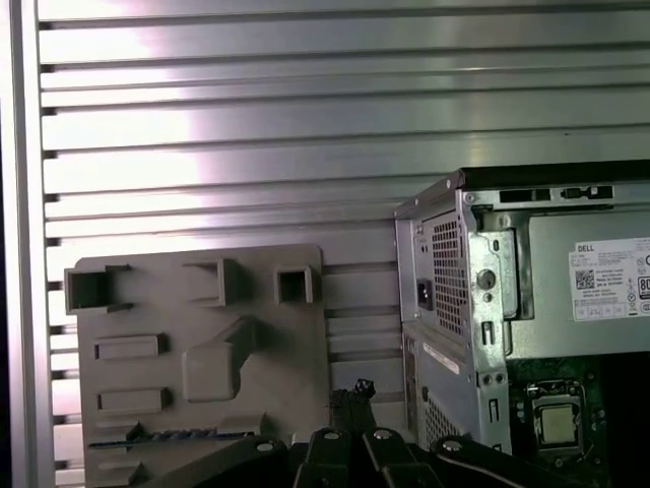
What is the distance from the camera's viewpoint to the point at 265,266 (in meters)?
0.357

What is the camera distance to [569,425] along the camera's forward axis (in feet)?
1.148

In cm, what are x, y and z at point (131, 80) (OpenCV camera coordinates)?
(-17.6, -15.4, 36.5)

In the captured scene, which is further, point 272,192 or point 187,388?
point 272,192

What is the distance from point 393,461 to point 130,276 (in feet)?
1.034

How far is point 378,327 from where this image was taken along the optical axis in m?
0.366

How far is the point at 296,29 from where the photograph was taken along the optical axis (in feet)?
1.218

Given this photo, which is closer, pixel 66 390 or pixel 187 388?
pixel 187 388

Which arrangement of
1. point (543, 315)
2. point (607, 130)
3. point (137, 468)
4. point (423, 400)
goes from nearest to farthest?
1. point (543, 315)
2. point (423, 400)
3. point (137, 468)
4. point (607, 130)

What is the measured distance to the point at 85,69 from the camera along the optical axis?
365 mm

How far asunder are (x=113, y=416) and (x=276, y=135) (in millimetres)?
286

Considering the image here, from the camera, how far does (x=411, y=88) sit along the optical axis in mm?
374

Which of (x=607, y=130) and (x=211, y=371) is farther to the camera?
(x=607, y=130)

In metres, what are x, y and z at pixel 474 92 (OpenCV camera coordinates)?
(0.142, -0.148, 0.376)

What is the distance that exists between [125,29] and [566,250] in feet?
1.322

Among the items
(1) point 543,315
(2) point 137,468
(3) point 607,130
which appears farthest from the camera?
(3) point 607,130

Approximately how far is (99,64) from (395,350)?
37.7 cm

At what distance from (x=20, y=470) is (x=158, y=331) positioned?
0.172 metres

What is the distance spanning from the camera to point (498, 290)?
0.199 metres

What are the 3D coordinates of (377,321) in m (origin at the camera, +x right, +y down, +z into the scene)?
(0.049, 0.065, 0.366)

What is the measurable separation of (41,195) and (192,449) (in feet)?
0.865

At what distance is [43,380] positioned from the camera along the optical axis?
354 millimetres

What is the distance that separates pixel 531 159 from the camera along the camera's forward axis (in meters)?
0.377
